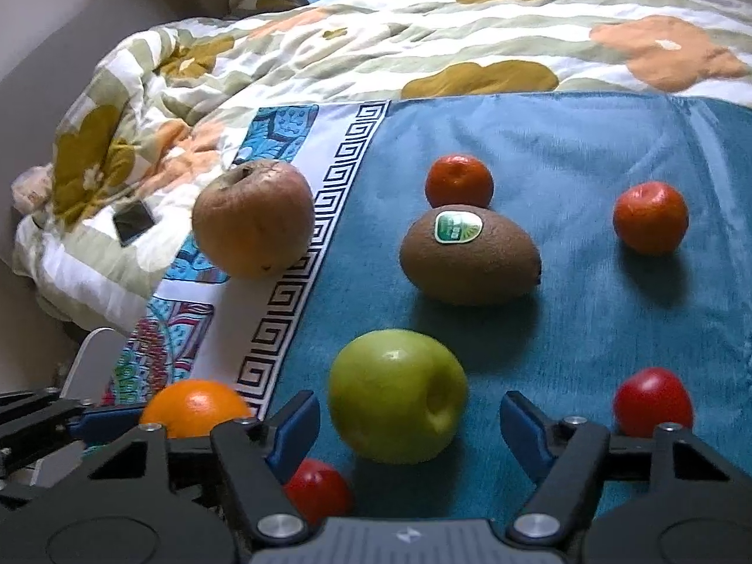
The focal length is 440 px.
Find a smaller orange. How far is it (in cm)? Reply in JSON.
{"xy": [457, 180], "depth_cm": 22.1}
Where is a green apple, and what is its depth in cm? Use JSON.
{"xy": [399, 389], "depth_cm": 13.2}
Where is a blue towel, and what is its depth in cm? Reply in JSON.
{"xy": [721, 315], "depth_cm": 16.8}
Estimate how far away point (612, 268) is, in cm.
19.9
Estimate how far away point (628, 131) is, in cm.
24.5
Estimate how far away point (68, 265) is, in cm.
67.8
